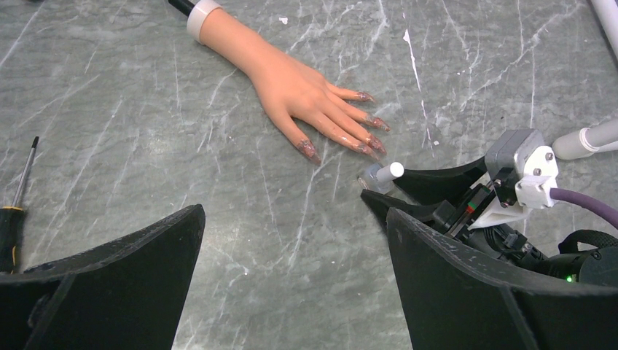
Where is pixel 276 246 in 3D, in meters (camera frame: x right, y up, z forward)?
(-0.034, -0.074, 0.339)

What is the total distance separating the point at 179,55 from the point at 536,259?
1.386 ft

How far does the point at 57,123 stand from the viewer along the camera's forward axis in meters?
0.328

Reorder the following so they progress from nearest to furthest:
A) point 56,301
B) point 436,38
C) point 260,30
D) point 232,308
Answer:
point 56,301 → point 232,308 → point 260,30 → point 436,38

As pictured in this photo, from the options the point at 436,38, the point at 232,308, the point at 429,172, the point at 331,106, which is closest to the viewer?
the point at 232,308

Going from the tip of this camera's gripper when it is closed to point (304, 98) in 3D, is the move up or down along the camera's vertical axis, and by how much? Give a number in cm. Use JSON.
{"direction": "up", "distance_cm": 10.6}

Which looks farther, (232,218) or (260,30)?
(260,30)

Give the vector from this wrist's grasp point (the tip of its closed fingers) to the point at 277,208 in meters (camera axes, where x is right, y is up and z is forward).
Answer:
(-0.028, -0.017, 0.201)

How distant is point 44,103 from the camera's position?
1.084ft

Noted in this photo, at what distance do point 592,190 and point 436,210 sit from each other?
0.348 meters

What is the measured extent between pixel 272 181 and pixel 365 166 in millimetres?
114

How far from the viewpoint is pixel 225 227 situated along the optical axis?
1.097ft

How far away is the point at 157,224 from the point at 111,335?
0.141 feet

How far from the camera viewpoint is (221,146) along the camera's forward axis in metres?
0.356

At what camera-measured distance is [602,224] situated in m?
0.431

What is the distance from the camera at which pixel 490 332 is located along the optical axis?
6.5 cm

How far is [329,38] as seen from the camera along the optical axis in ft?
1.390

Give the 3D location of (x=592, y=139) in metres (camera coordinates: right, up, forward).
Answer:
(0.360, 0.047, 0.393)

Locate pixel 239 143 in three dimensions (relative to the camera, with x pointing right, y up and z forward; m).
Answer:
(-0.079, 0.039, 0.361)

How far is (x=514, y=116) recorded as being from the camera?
0.451 meters

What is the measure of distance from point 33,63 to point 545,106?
26.34 inches

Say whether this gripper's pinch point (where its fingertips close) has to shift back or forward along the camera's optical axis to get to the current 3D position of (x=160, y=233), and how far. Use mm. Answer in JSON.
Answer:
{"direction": "back", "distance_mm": 44}

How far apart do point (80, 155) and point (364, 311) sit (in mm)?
343

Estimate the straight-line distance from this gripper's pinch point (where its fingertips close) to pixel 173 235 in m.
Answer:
0.055

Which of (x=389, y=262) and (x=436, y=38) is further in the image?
(x=436, y=38)

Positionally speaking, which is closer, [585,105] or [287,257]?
[287,257]

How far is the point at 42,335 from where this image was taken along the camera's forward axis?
61 mm
